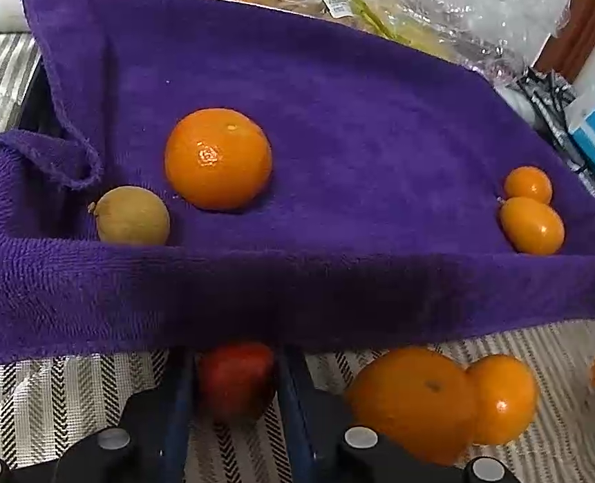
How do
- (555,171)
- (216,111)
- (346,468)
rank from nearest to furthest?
(346,468) < (216,111) < (555,171)

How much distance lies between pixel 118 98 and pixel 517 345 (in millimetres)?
231

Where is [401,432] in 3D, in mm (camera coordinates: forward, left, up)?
(107, -30, -52)

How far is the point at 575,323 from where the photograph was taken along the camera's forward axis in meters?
0.220

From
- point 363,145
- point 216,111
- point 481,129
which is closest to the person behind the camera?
point 216,111

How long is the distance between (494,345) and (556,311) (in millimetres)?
57

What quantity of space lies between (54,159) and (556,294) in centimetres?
23.1

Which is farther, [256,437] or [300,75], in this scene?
[300,75]

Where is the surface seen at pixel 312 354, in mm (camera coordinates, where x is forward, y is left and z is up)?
(143, -6, -38)

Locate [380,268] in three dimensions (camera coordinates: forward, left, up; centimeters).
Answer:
(12.8, -2.5, -0.8)

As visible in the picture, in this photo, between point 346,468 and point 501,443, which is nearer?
point 346,468

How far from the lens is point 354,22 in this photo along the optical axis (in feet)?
1.049

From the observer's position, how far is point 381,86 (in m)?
0.300

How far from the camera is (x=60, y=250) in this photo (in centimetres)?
9.1

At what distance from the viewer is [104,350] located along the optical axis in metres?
0.115

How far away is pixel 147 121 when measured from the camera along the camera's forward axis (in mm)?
185

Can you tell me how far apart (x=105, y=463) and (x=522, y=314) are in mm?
189

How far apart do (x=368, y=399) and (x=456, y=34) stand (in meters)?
0.337

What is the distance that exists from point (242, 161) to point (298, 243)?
0.040 meters

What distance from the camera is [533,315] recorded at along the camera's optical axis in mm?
193

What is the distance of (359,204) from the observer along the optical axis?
20.0cm

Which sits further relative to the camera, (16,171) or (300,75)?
(300,75)

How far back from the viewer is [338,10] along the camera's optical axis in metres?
0.315
